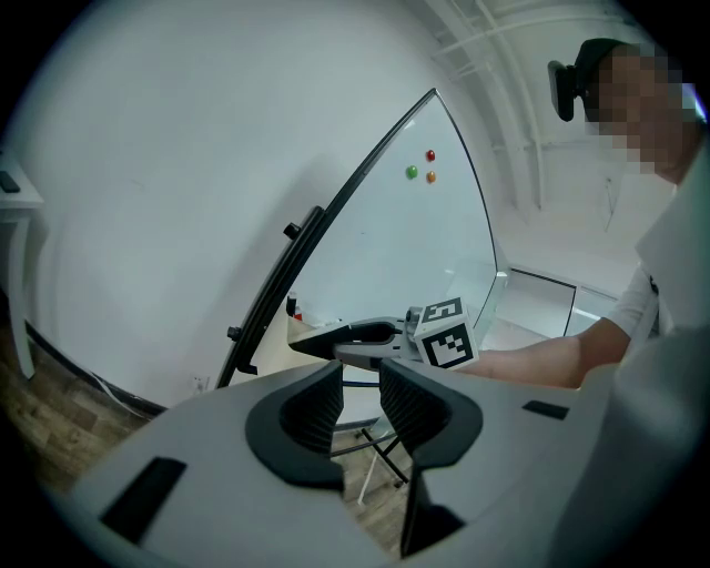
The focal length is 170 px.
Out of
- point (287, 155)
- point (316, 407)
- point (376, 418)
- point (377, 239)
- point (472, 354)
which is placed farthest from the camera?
point (376, 418)

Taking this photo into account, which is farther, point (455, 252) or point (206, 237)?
point (455, 252)

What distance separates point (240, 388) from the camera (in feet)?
0.214

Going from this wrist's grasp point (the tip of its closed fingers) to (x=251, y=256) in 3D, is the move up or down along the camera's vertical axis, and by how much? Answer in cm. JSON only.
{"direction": "up", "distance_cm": 9.2}

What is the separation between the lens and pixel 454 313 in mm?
174

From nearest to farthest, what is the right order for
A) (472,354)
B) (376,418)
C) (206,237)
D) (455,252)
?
(472,354), (206,237), (455,252), (376,418)

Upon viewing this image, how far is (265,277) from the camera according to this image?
0.251 meters

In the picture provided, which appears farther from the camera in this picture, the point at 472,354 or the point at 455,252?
the point at 455,252

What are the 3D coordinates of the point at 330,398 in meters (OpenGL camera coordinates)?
(-0.016, -0.072, -0.090)

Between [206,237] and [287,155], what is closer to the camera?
[206,237]

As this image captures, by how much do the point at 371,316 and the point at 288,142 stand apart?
38.4 cm

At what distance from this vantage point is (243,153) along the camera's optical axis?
0.603ft

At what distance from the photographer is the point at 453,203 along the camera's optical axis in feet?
1.546

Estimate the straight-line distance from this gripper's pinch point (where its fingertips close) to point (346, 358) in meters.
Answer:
0.120

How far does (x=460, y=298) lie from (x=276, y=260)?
0.276m

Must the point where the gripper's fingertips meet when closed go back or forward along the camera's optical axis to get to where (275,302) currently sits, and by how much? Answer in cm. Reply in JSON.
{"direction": "forward", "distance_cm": 14.7}

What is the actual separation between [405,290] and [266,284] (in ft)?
1.104

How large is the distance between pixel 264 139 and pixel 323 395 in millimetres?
327

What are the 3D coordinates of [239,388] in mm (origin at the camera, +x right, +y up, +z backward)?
(-58, -54, -65)

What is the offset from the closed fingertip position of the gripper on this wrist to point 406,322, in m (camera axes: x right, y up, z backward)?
(0.068, -0.008, -0.131)

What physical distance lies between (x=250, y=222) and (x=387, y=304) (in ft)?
1.124

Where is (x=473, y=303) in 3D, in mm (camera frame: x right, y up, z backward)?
(651, -123, -816)

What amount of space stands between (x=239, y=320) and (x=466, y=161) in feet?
2.681

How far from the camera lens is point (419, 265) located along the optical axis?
44.7 centimetres

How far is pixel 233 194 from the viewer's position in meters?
0.195

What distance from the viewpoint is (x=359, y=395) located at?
1.003m

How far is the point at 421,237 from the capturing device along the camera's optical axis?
421 millimetres
